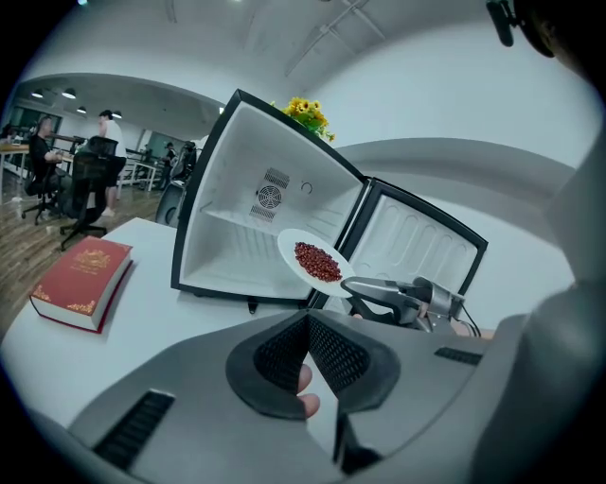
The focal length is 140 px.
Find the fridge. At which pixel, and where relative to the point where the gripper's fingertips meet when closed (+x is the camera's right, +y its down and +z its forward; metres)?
(237, 189), offset (-0.233, -0.226, 0.331)

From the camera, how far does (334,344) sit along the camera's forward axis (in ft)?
0.243

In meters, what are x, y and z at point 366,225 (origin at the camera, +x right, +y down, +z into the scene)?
(0.173, -0.042, 0.375)

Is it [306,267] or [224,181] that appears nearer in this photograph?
[306,267]

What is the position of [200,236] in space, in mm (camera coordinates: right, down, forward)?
(-270, -10, 324)

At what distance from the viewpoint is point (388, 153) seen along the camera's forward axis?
546 mm

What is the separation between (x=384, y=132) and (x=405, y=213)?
41.3 centimetres

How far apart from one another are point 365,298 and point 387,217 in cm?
27.8

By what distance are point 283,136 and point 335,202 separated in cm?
26.2

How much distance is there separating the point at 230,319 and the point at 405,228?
1.733 ft

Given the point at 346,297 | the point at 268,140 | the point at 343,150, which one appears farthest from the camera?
the point at 343,150

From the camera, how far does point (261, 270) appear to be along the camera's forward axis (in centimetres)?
49.3

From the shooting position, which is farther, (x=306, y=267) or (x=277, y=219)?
(x=277, y=219)

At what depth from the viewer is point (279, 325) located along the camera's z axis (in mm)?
83

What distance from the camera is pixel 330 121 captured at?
863mm

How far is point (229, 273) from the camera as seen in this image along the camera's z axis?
0.393 meters

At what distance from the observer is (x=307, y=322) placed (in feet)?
0.324

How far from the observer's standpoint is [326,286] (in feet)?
0.600
